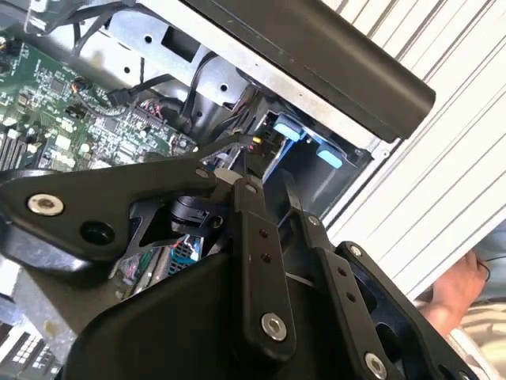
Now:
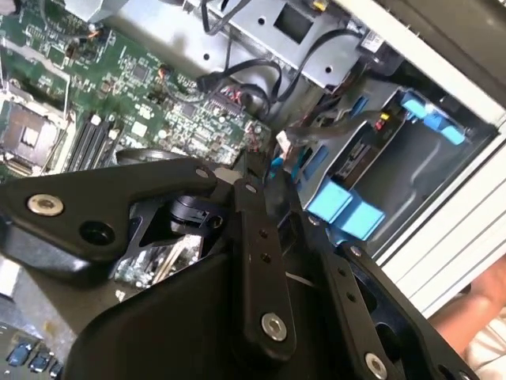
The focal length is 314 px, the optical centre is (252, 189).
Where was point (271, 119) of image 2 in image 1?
[198, 132]
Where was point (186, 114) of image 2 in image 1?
[109, 127]
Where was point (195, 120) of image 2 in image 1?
[119, 134]
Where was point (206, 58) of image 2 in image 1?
[127, 71]
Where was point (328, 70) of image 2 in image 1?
[224, 88]
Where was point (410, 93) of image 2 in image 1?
[283, 116]
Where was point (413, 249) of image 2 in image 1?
hidden
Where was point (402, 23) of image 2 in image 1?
[251, 48]
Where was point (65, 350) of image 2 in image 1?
on the gripper
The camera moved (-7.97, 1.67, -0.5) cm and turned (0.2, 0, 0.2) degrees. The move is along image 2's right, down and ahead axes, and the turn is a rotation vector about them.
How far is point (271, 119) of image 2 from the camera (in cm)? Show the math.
In image 1: (198, 132)
Lens distortion: small
Without the rotation = (198, 132) rotated by (-0.2, 0, -0.2) degrees = (198, 133)
Disparity in x = 198 − 271 = -73 px
Pixels from centre = 198 − 252 = -54 px
Depth = (focal length × move right − pixels from centre × move ahead) ÷ disparity = (314 × (-7.97) − (-54) × (-0.5)) ÷ (-73) = (-2502.58 − 27) ÷ (-73) = -2529.58 ÷ (-73) = 34.7 cm
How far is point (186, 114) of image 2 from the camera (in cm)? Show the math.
In image 1: (109, 127)
Lens distortion: small
Without the rotation = (109, 127) rotated by (-0.2, 0, -0.2) degrees = (109, 129)
Disparity in x = 109 − 186 = -77 px
Pixels from centre = 109 − 252 = -143 px
Depth = (focal length × move right − pixels from centre × move ahead) ÷ disparity = (314 × (-7.97) − (-143) × (-0.5)) ÷ (-77) = (-2502.58 − 71.5) ÷ (-77) = -2574.08 ÷ (-77) = 33.4 cm
